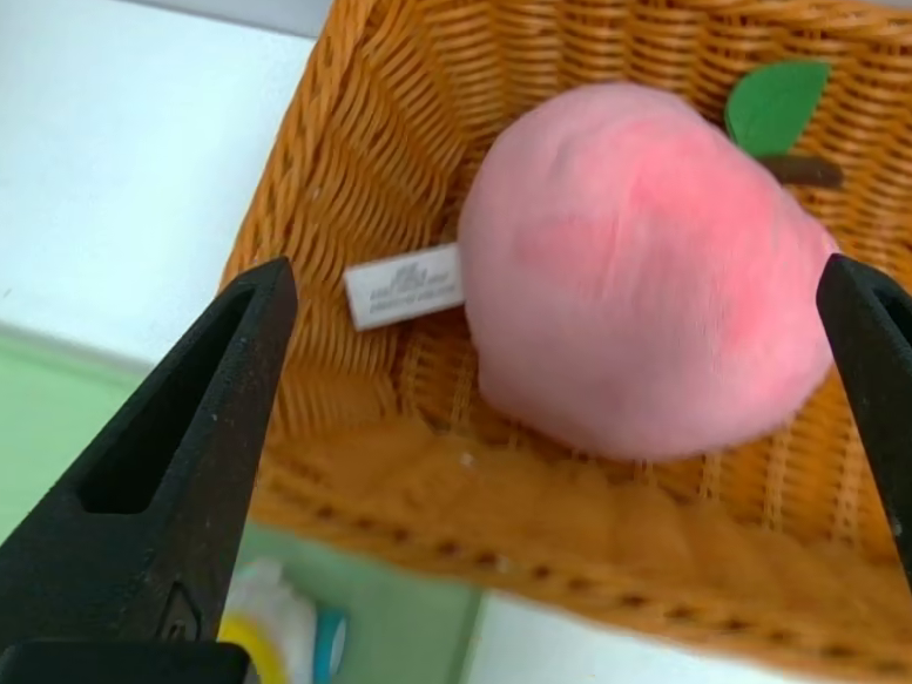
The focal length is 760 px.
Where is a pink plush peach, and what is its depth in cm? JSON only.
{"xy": [635, 273], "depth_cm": 20.6}
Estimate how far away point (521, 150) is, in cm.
23.3
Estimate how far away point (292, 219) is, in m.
0.232
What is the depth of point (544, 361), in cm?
22.4
